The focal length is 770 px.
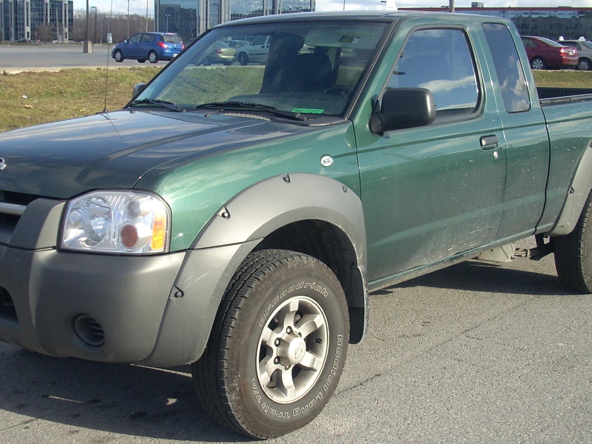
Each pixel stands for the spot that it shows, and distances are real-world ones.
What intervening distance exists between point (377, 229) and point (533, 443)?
1.25 m

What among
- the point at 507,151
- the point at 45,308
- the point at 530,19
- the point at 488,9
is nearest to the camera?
the point at 45,308

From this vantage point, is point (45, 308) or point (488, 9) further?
point (488, 9)

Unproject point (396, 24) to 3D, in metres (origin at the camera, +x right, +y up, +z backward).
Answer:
(0.56, 1.10, -4.28)

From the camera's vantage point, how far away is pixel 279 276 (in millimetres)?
3267

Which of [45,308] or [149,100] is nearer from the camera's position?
[45,308]

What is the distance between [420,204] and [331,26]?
116 cm

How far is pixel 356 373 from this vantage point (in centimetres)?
424

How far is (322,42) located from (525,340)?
223 centimetres

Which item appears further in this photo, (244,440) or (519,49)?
(519,49)

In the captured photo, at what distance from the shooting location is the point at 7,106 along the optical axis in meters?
11.9

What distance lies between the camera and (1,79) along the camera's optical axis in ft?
47.6

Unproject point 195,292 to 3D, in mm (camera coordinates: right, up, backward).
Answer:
(-397, -277, -3021)

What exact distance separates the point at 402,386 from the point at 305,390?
747 millimetres

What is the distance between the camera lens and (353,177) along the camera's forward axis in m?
3.76

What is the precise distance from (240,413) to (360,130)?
4.99ft

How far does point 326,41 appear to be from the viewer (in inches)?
169

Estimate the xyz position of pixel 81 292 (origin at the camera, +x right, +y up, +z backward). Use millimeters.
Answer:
(-821, -270, -2930)

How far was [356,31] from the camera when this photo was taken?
4309mm

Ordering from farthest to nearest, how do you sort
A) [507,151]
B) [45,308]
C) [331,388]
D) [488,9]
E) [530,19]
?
[530,19]
[488,9]
[507,151]
[331,388]
[45,308]

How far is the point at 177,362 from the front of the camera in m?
3.09

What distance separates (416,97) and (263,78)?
0.98 metres

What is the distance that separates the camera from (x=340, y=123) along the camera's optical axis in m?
3.80
